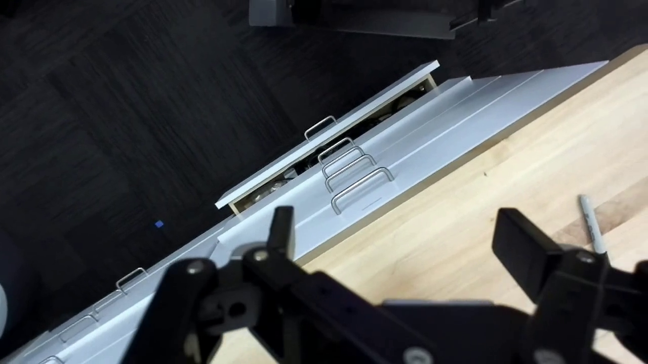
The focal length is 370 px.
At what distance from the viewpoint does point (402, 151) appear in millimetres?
709

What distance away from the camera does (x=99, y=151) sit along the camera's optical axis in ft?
4.237

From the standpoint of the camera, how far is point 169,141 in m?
1.300

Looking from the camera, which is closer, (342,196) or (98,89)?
(342,196)

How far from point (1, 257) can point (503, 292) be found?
59.76 inches

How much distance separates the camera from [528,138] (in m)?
0.475

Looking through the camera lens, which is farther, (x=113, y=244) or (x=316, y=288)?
(x=113, y=244)

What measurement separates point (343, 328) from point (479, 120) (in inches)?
23.76

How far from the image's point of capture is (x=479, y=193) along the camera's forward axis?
0.487m

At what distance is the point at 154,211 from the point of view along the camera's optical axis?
4.420ft

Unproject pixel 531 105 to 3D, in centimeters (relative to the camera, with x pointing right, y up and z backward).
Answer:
(29.4, 11.2, -53.3)

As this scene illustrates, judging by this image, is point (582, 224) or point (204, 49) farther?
point (204, 49)

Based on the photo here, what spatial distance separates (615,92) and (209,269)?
55.8 cm

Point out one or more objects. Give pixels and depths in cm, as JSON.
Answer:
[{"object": "desk", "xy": [435, 247], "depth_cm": 49.9}, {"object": "drawer handles", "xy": [358, 183], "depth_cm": 59.9}]

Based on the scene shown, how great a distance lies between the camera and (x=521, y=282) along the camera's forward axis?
13.9 cm

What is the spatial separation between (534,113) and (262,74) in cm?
96.3

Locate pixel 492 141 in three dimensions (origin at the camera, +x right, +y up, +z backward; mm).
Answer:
(220, 56, -493)

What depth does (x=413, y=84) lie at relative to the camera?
107.9cm
